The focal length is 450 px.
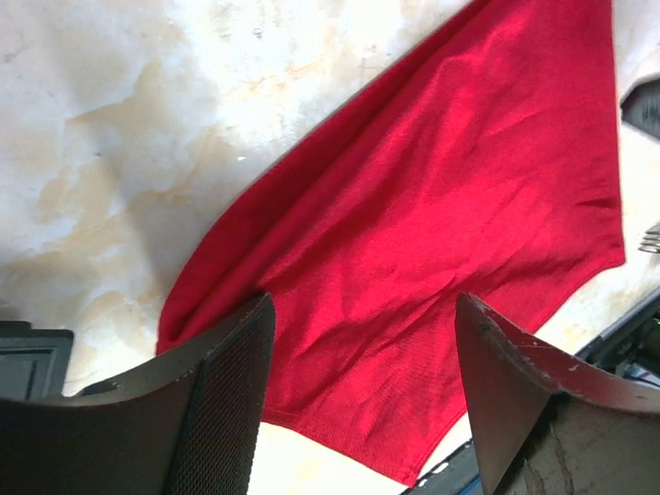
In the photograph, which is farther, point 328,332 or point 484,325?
point 328,332

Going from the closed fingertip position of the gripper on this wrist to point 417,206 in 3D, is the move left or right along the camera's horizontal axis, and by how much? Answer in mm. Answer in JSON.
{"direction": "right", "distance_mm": 27}

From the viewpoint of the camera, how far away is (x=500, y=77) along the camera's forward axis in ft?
0.624

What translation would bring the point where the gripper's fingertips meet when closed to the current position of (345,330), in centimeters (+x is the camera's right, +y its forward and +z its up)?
(-0.4, 6.1, -2.0)

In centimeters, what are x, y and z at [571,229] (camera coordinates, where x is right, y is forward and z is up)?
(16.1, 28.3, 1.2)

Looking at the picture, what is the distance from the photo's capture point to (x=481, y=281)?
253 millimetres

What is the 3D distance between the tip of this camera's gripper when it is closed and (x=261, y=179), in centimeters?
5.6

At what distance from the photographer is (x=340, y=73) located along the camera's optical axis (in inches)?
6.07

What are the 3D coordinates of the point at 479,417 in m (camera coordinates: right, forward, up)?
(0.040, 0.115, -0.045)

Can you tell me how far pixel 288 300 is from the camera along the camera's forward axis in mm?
182

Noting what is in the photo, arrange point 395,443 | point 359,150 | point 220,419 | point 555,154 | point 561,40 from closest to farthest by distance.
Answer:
point 220,419, point 359,150, point 561,40, point 555,154, point 395,443

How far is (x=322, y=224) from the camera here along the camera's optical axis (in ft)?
0.565

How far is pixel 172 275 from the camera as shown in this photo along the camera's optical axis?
155mm

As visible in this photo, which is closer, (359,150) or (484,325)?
(484,325)

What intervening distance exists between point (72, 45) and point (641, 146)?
334mm

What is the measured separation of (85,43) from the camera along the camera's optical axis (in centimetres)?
11.5

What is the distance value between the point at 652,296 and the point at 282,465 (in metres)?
0.428

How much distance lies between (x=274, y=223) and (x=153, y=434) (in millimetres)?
105

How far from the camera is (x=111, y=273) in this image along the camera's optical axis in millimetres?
144

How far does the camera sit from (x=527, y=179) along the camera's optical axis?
0.769ft

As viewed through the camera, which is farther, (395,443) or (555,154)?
(395,443)

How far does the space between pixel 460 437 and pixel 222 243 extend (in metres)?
0.271

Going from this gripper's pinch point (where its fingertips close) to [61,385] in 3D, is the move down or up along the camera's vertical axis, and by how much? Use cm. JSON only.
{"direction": "down", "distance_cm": 1.9}

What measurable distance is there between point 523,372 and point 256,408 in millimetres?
74

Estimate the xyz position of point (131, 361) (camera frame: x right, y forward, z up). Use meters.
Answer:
(-0.069, 0.161, -0.040)

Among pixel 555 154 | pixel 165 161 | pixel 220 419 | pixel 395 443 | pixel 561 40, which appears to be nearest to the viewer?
pixel 220 419

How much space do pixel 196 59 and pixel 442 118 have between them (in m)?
0.100
